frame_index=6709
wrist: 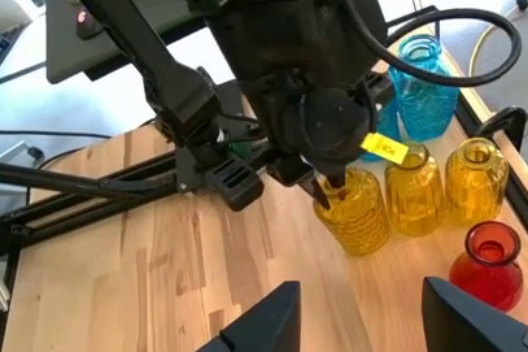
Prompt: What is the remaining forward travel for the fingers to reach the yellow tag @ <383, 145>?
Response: The yellow tag @ <383, 145>: 24.7cm.

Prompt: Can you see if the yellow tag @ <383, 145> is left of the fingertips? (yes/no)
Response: no

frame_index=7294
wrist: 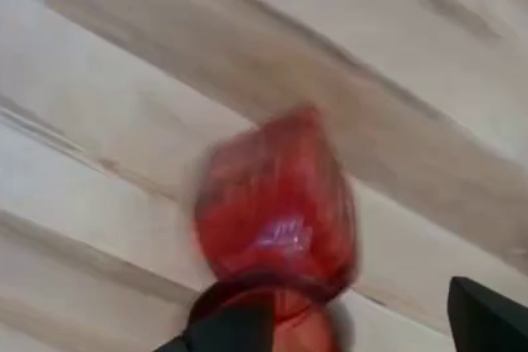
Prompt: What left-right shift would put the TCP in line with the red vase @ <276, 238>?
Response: Roughly 2.4cm to the left.

